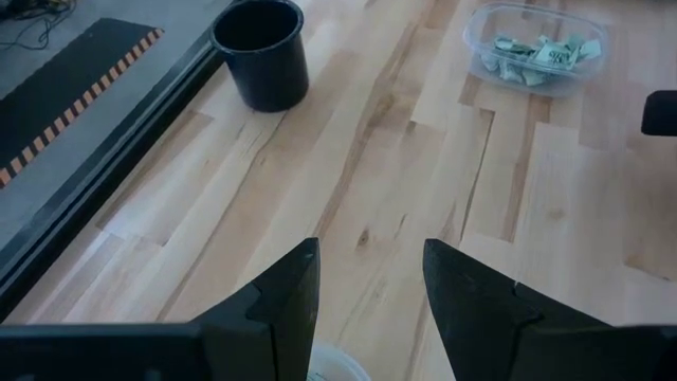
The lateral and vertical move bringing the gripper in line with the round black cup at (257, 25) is 11.2 centimetres to the left and 10.5 centimetres up.
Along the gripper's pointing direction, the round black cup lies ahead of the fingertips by 35.6 centimetres.
